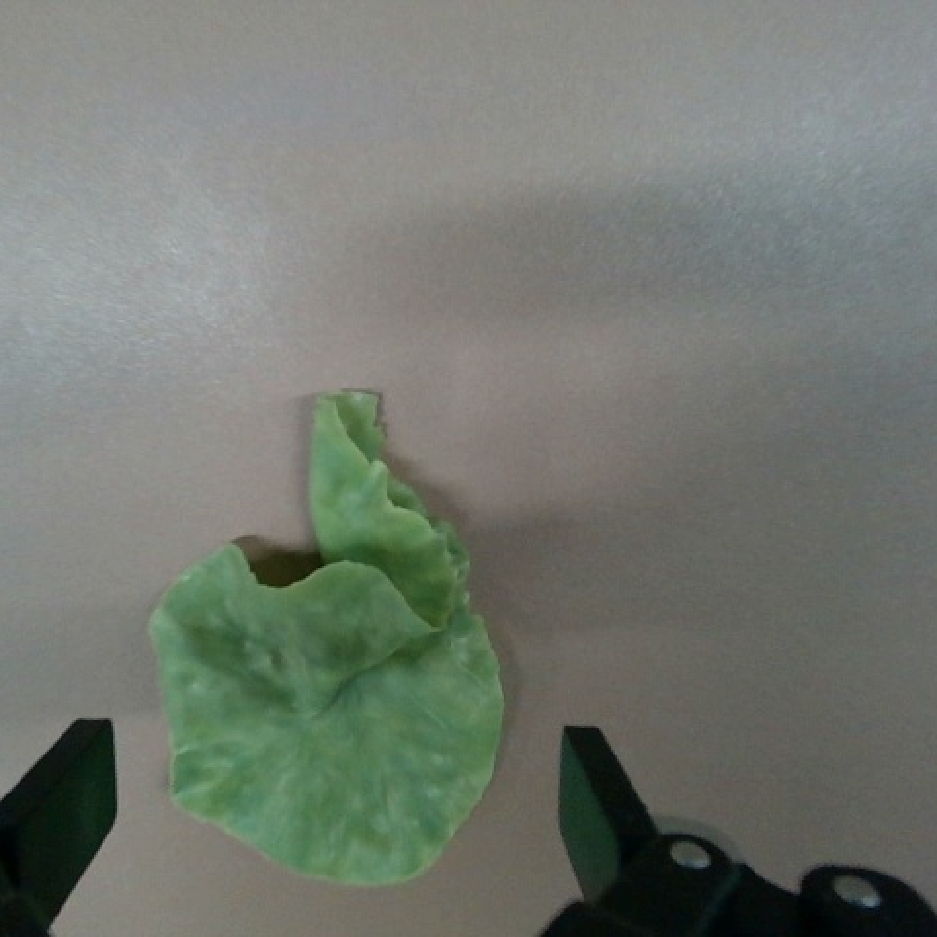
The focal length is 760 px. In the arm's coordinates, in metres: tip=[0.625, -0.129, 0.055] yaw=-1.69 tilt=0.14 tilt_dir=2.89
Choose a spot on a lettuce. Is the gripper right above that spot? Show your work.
Lettuce: pixel (332, 725)
Where the gripper would land: (352, 664)
Offset right in the picture ≈ -0.008 m
Offset up in the picture ≈ -0.027 m
Picture right, in the arm's axes = (cos(yaw), sin(yaw)) = (cos(-1.69), sin(-1.69)) = (-0.119, -0.993)
Picture up, in the arm's axes = (-sin(yaw), cos(yaw)) = (0.993, -0.119)
Move = offset right * picture right + offset up * picture up = -0.008 * (-0.119, -0.993) + (-0.027) * (0.993, -0.119) = (-0.026, 0.011) m
Goal = tip + move = (0.625, -0.129) + (-0.026, 0.011) = (0.599, -0.118) m
Length of the move = sqrt((-0.026)^2 + 0.011^2) = 0.028 m
Lined up (within 0.02 m)? 0.028 >= 0.02, so no
